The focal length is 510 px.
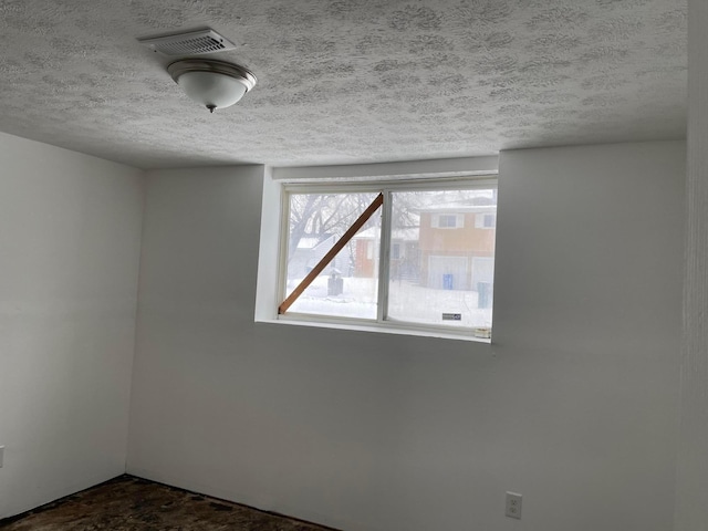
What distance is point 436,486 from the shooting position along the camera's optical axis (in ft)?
9.34

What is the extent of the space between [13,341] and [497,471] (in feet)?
9.50

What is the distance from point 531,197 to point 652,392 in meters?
1.12

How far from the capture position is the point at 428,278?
3.17 m

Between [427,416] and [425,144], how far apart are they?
1524mm

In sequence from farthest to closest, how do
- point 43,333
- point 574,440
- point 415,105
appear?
point 43,333 → point 574,440 → point 415,105

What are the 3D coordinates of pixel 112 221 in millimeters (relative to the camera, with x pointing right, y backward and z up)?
(-1716, -3594, 310)

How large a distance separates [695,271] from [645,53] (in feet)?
4.25

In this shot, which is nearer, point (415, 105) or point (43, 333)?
point (415, 105)

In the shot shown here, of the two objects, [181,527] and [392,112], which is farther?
[181,527]

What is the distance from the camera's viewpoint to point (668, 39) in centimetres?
144

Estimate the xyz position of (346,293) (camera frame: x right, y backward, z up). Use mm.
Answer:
(-49, -3438, -192)

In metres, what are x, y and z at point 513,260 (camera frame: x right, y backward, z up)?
(0.86, -2.73, 0.03)

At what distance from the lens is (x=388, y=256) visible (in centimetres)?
330

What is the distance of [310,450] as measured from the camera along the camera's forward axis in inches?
125

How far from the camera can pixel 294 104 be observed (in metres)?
2.17

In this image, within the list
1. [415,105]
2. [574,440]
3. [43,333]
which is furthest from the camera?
[43,333]

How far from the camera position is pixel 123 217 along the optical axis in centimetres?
368

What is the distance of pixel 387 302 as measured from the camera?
3.29 metres

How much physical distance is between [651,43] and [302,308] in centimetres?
259

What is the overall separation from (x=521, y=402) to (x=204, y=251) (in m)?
2.29

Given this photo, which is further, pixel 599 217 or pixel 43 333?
pixel 43 333

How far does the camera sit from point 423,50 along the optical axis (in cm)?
159
